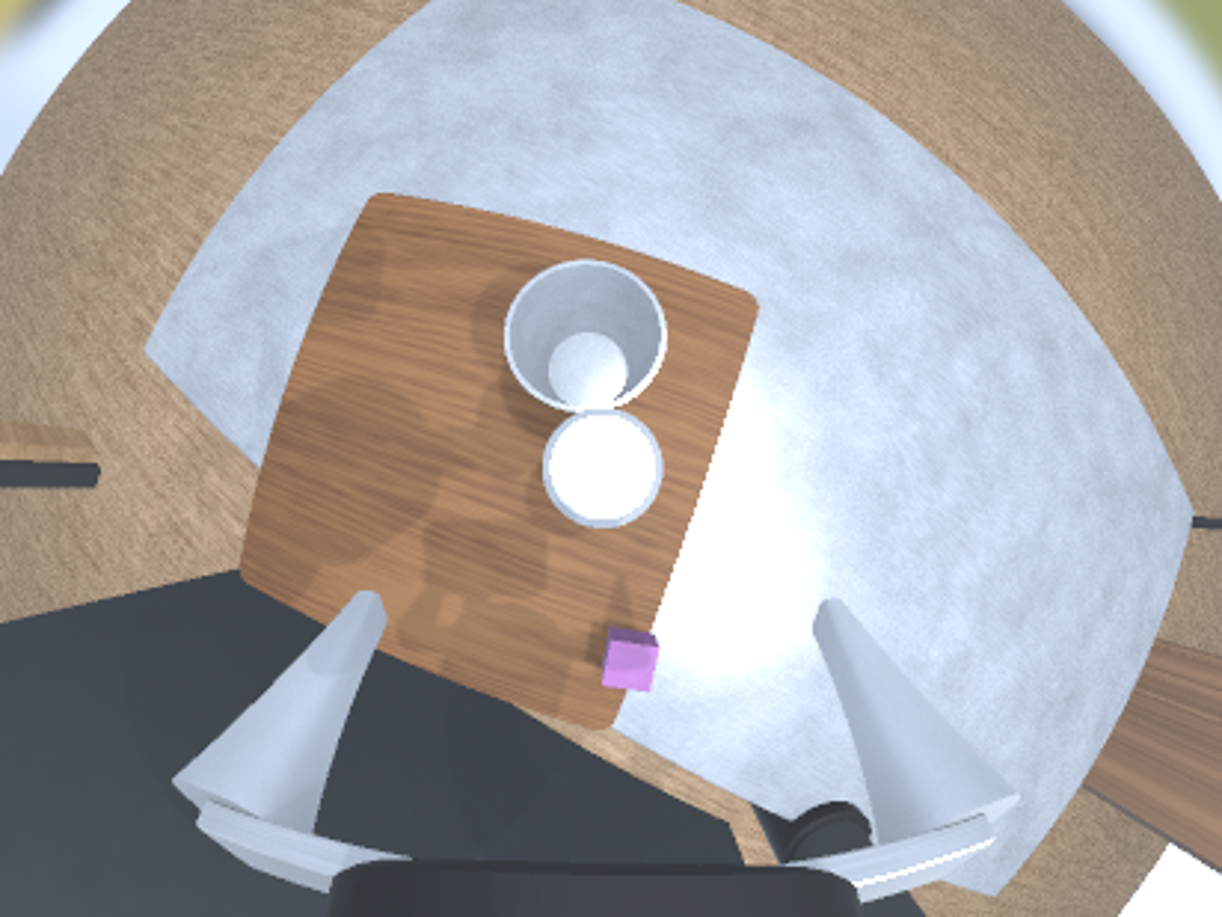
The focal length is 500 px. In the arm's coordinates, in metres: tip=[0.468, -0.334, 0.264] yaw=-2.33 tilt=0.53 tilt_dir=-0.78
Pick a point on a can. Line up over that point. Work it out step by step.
Can: at (603, 467)
Spot straight below the gripper: (597, 532)
Gap right in the picture ≈ 0.002 m
Gap up in the picture ≈ 0.039 m
Picture right, in the arm's axes = (cos(yaw), sin(yaw)) = (cos(-2.33), sin(-2.33)) = (-0.688, -0.725)
Picture up, in the arm's axes = (-sin(yaw), cos(yaw)) = (0.725, -0.688)
Move = gap right × picture right + gap up × picture up = 0.002 × (-0.688, -0.725) + 0.039 × (0.725, -0.688) = (0.027, -0.028) m
Goal = tip + move = (0.468, -0.334) + (0.027, -0.028) = (0.495, -0.362) m
Distance to move = √(0.027² + (-0.028)²) = 0.039 m
Lined up already (within 0.02 m)? 0.039 ≥ 0.02, so no
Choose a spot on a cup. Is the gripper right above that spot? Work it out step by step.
Cup: at (585, 336)
Spot straight below the gripper: (597, 532)
Gap right in the picture ≈ -0.011 m
Gap up in the picture ≈ 0.138 m
Picture right, in the arm's axes = (cos(yaw), sin(yaw)) = (cos(-2.33), sin(-2.33)) = (-0.688, -0.725)
Picture up, in the arm's axes = (-sin(yaw), cos(yaw)) = (0.725, -0.688)
Move = gap right × picture right + gap up × picture up = -0.011 × (-0.688, -0.725) + 0.138 × (0.725, -0.688) = (0.108, -0.087) m
Goal = tip + move = (0.468, -0.334) + (0.108, -0.087) = (0.576, -0.421) m
Distance to move = √(0.108² + (-0.087)²) = 0.139 m
Lined up (within 0.02 m)? 0.139 ≥ 0.02, so no
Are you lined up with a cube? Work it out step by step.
Cube: at (630, 660)
Spot straight below the gripper: (597, 532)
Gap right in the picture ≈ 0.023 m
Gap up in the picture ≈ -0.082 m
Picture right, in the arm's axes = (cos(yaw), sin(yaw)) = (cos(-2.33), sin(-2.33)) = (-0.688, -0.725)
Picture up, in the arm's axes = (-sin(yaw), cos(yaw)) = (0.725, -0.688)
Move = gap right × picture right + gap up × picture up = 0.023 × (-0.688, -0.725) + (-0.082) × (0.725, -0.688) = (-0.075, 0.040) m
Goal = tip + move = (0.468, -0.334) + (-0.075, 0.040) = (0.393, -0.294) m
Distance to move = √((-0.075)² + 0.040²) = 0.085 m
Lined up (within 0.02 m)? 0.085 ≥ 0.02, so no
